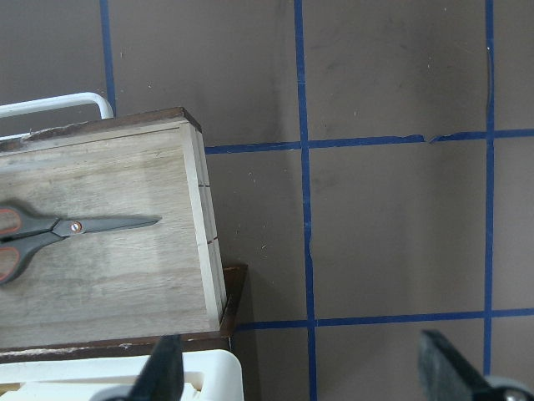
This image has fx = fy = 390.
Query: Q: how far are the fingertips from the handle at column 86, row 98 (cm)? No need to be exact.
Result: 30 cm
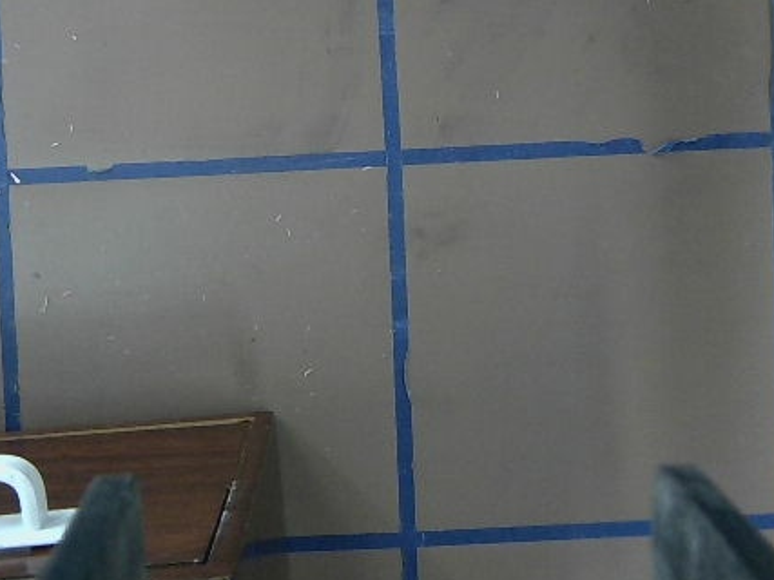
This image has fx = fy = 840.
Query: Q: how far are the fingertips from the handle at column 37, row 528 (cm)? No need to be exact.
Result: 28 cm
